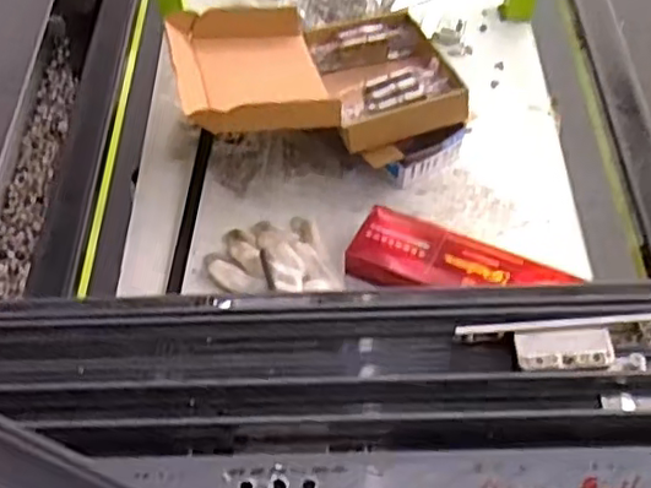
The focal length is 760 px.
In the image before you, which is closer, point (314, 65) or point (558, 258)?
point (558, 258)

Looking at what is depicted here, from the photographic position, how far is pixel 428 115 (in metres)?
0.983

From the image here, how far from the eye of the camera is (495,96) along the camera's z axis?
3.676 ft

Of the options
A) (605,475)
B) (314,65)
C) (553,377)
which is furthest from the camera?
(314,65)

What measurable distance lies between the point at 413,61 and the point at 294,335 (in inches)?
23.21

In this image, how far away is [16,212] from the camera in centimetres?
85.1

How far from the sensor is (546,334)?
0.579 m

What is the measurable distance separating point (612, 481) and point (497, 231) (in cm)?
50.7

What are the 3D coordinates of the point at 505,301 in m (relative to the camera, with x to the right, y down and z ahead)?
(0.143, 0.045, 0.610)

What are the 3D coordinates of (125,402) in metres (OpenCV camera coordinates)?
(-0.150, 0.120, 0.567)

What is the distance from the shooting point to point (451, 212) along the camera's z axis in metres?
1.023

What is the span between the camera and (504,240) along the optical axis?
0.967m

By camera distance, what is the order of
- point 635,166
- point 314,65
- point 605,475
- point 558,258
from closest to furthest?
1. point 605,475
2. point 635,166
3. point 558,258
4. point 314,65

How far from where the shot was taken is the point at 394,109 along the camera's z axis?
0.979 metres

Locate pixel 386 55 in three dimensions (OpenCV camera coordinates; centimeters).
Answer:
(8.8, -27.1, 110.3)

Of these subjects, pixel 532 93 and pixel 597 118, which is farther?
pixel 532 93

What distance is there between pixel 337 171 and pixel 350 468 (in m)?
0.583

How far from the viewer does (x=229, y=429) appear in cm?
56.7

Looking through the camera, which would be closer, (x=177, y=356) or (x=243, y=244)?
(x=177, y=356)

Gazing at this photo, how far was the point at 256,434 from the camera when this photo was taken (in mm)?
567

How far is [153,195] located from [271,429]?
54.2 centimetres

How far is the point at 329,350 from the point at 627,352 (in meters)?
0.226

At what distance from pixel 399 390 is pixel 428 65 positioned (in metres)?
0.582
